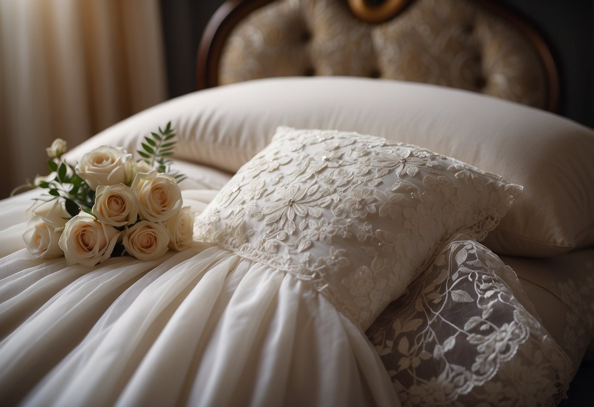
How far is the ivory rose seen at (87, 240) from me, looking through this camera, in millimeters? 719 millimeters
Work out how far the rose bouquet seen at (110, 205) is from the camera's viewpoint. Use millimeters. 720 millimeters
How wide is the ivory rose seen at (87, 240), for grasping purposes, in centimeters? 6.8 centimeters
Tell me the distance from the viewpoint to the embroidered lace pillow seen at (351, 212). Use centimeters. 70.0 centimeters
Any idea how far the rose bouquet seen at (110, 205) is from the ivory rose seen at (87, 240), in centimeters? 4.7 centimeters
